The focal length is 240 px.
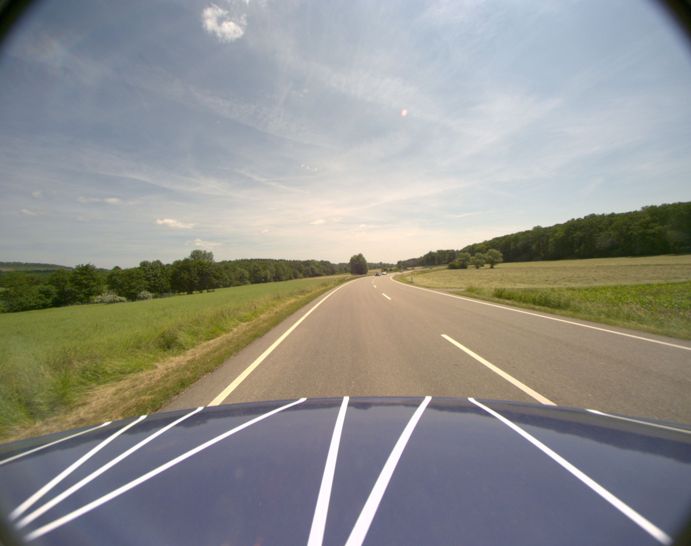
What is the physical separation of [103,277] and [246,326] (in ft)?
329

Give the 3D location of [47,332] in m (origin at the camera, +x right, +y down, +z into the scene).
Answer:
(-14.86, 2.82, 12.04)

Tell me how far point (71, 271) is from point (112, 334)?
336 ft

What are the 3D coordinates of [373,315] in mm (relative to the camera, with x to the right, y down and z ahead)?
(1042, 1541, 9388)

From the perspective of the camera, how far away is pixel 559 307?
10106 millimetres

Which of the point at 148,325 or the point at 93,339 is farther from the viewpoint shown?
the point at 148,325

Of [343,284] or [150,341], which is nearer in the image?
[150,341]

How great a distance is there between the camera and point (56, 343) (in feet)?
28.8

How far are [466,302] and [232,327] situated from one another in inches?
429

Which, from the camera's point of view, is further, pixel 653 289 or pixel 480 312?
pixel 653 289

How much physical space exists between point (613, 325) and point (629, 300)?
10.8 meters

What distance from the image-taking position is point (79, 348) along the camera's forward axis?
738 cm

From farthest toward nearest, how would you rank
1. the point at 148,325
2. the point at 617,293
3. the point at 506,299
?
the point at 617,293
the point at 506,299
the point at 148,325

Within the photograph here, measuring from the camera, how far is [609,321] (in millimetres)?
8035

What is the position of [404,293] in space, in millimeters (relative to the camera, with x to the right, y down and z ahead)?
(4425, 1339, 18501)

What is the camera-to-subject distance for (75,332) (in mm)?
10948

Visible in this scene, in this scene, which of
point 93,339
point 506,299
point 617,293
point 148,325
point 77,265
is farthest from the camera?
point 77,265

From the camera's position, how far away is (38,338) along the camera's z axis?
9769mm

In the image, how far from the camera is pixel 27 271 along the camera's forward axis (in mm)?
67095

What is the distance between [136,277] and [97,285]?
2174 centimetres

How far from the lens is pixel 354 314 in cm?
961

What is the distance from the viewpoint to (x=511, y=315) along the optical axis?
8.66m

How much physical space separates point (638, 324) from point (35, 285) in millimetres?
114669
